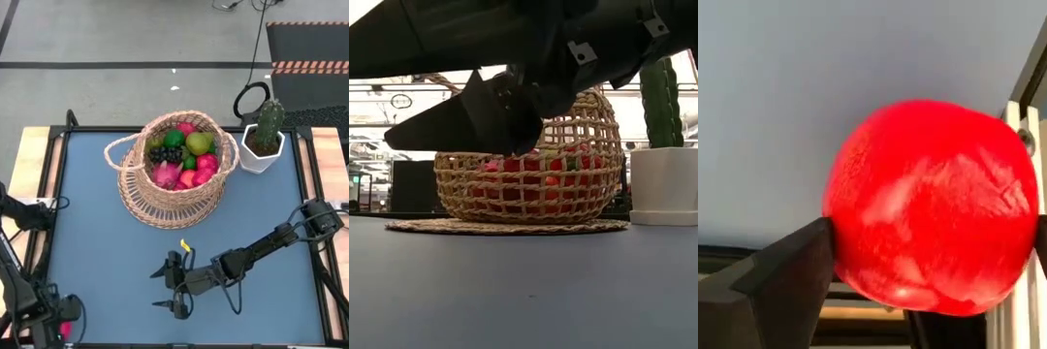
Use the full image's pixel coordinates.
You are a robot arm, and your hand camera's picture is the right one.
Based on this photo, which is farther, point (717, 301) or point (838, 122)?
point (838, 122)

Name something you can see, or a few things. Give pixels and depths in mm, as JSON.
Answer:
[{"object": "red apple", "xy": [932, 206], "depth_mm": 89}]

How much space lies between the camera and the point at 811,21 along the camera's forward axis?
0.12 m

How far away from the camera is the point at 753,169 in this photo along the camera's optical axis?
145 mm

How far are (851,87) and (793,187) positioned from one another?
55 millimetres

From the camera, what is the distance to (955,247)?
8.9cm

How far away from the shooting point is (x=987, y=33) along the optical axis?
0.12 metres

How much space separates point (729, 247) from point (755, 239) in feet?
0.05

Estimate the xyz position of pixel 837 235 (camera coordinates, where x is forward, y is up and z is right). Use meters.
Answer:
(0.101, -0.019, -0.011)

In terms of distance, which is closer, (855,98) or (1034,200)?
(1034,200)

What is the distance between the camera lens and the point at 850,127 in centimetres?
13.9

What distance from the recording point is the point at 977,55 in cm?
12.7

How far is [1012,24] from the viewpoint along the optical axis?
0.398ft

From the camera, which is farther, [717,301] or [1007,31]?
[1007,31]

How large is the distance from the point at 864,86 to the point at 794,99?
29 millimetres

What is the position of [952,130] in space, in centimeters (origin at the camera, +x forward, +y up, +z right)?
(9.1, 1.3, 2.4)

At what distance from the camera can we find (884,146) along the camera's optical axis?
95 mm

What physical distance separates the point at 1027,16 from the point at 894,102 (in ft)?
0.21
